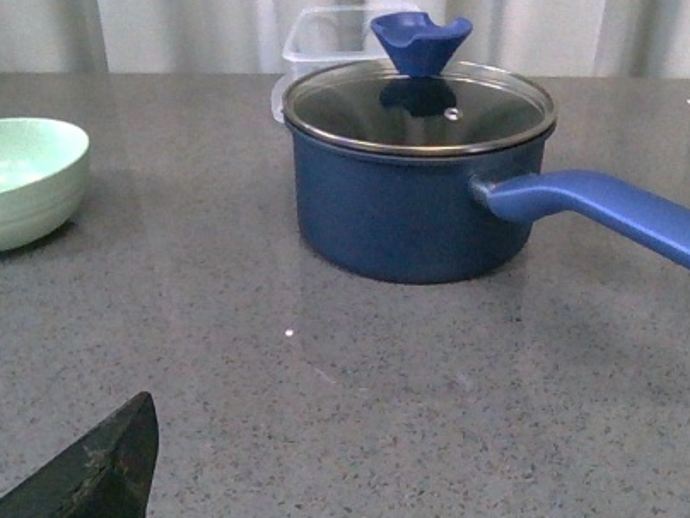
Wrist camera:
Comparing how far pixel (x=106, y=395) and pixel (x=222, y=236) are from the camera, the nearer is pixel (x=106, y=395).
In this image, the depth of pixel (x=391, y=207) is roughly 38 centimetres.
The range from the camera to pixel (x=595, y=477) is 28 centimetres.
The z-distance from the camera to pixel (x=533, y=194) is 33 centimetres.
The image puts pixel (x=173, y=383) at a depth of 34 centimetres.
The distance from the camera to pixel (x=231, y=443) comes out to 30 centimetres.
